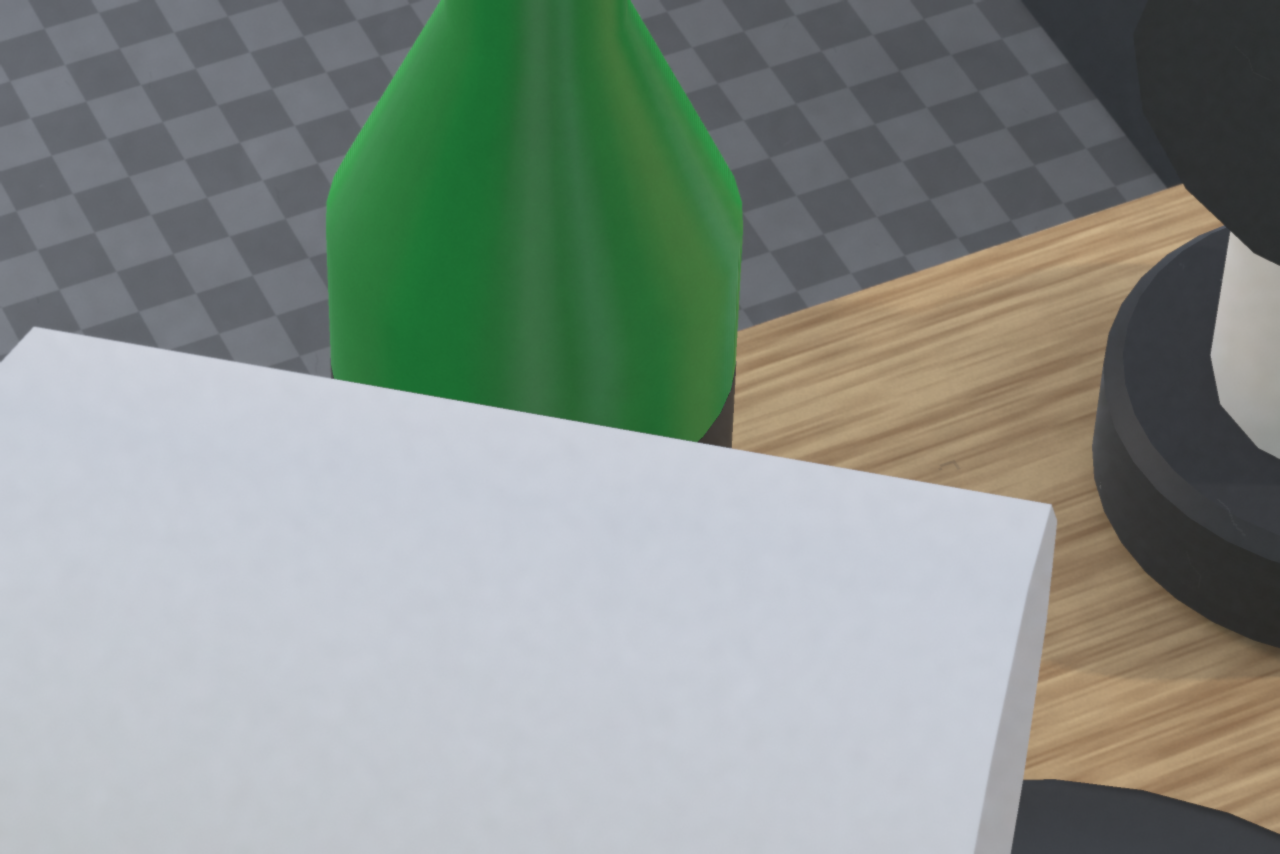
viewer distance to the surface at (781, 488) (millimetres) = 479
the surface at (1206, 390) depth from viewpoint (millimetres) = 1040
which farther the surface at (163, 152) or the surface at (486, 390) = surface at (163, 152)
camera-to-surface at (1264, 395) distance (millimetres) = 1018
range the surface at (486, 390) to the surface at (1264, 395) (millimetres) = 241
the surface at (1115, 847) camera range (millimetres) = 974
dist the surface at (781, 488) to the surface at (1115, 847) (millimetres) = 509
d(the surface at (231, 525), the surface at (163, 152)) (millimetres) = 1595
